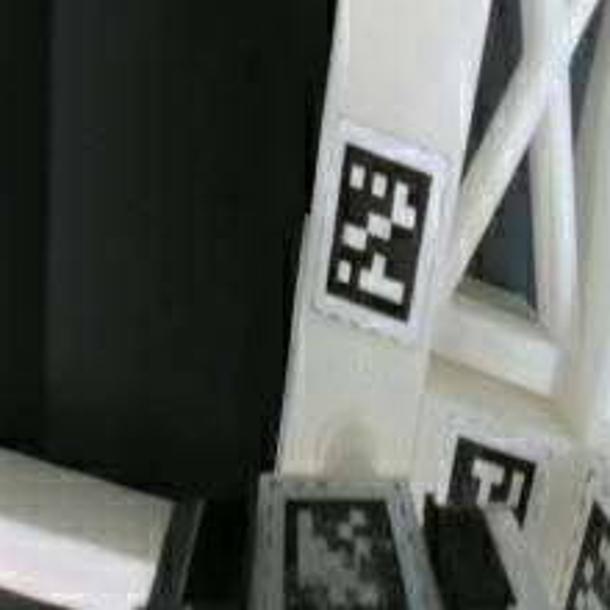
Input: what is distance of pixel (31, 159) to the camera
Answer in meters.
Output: Maybe 0.194 meters.
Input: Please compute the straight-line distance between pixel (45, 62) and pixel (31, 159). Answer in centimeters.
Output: About 2.5 centimeters.
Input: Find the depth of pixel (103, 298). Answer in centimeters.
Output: Maybe 20.4 centimeters.
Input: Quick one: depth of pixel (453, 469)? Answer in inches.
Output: Its depth is about 4.0 inches.
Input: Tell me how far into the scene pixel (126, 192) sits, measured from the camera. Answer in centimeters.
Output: 19.6 centimeters or so.
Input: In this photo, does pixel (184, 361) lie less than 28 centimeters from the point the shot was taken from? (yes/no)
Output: Yes
